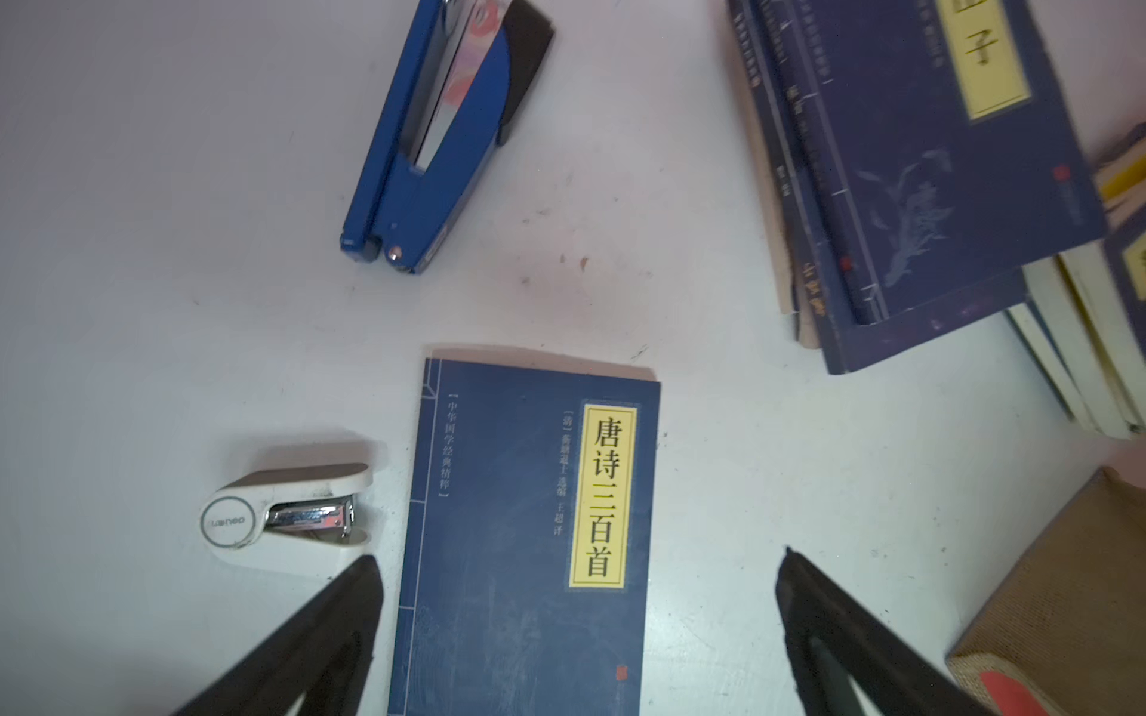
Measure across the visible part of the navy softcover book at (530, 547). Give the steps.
Actual span: about 12.9 cm
Endpoints: (407, 536), (648, 559)
Span in pixels = sqrt((648 - 407)^2 + (559 - 536)^2) = 242 px
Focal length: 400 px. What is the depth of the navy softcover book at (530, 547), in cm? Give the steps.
Depth = focal length * actual span / span in pixels = 400 * 12.9 / 242 = 21.3 cm
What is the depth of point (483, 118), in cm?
19.7
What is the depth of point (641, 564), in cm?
22.2
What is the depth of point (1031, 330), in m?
0.273
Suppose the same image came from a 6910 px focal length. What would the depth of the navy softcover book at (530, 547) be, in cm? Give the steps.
Depth = focal length * actual span / span in pixels = 6910 * 12.9 / 242 = 368.3 cm
